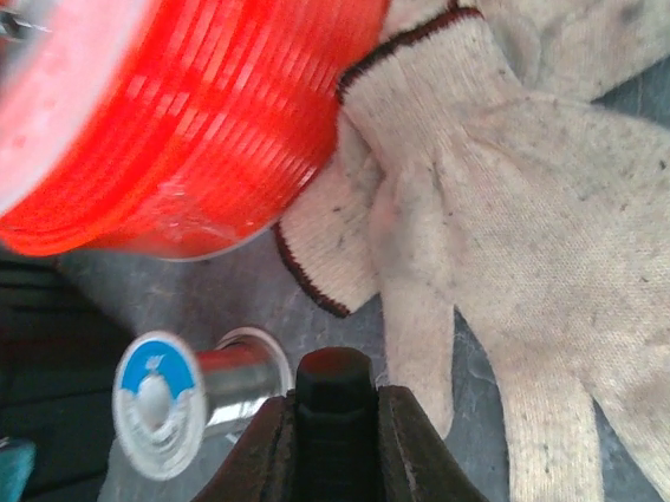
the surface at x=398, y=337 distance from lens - 20 cm
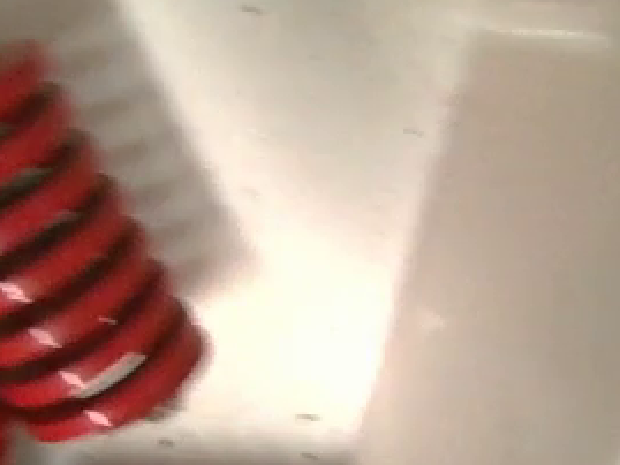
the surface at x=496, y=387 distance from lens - 14 cm
